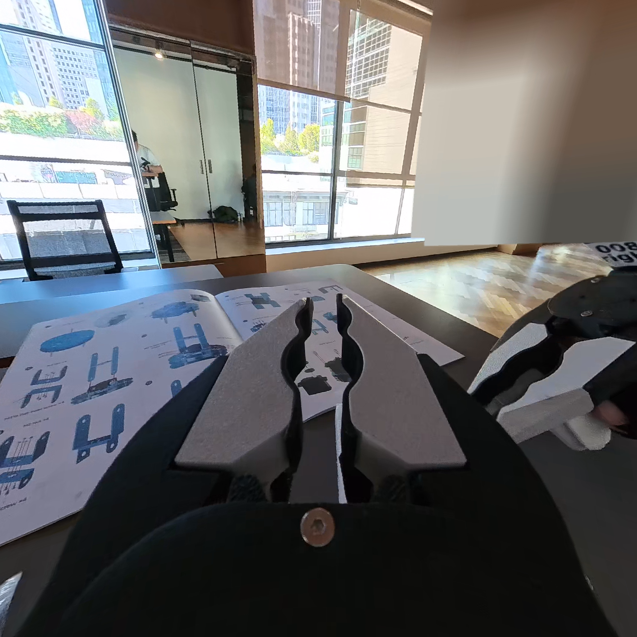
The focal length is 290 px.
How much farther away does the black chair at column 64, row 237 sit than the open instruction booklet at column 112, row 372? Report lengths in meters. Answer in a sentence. In this image, the black chair at column 64, row 237 is behind the open instruction booklet at column 112, row 372 by roughly 1.57 meters.
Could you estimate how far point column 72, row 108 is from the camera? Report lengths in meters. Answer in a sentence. From the lens, point column 72, row 108 is about 2.44 meters away.
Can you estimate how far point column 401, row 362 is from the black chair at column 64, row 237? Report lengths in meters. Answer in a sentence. From the black chair at column 64, row 237 to point column 401, row 362 it is 2.40 meters.
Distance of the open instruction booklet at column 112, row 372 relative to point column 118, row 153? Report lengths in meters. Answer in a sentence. Point column 118, row 153 and the open instruction booklet at column 112, row 372 are 3.27 meters apart.
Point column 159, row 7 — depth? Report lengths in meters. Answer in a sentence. Point column 159, row 7 lies at roughly 2.18 meters from the camera.
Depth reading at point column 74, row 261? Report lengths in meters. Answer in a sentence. The distance between the lens and point column 74, row 261 is 1.85 meters.
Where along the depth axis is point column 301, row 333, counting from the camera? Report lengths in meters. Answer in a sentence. Point column 301, row 333 appears at a camera distance of 0.11 meters.
